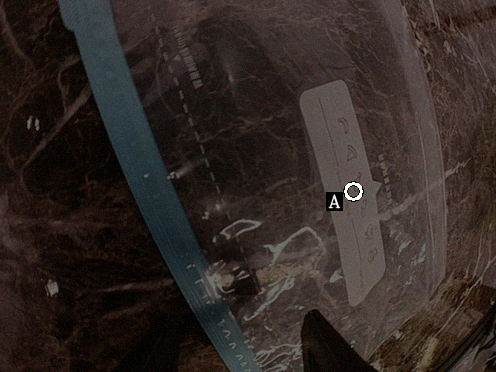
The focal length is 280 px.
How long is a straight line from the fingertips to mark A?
3.1 inches
